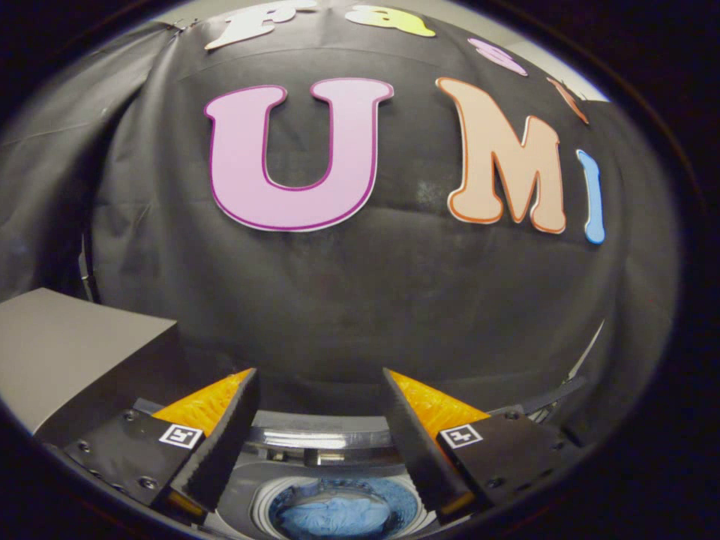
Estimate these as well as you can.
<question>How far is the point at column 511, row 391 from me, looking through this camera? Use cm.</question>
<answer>around 48 centimeters</answer>
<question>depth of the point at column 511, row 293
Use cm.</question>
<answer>around 40 centimeters</answer>
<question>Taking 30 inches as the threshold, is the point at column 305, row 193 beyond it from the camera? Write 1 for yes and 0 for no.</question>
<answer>0</answer>
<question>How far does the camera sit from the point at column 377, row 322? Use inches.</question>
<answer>around 16 inches</answer>
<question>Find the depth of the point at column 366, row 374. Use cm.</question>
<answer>around 42 centimeters</answer>
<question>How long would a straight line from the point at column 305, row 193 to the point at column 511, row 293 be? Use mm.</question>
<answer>around 407 millimeters</answer>
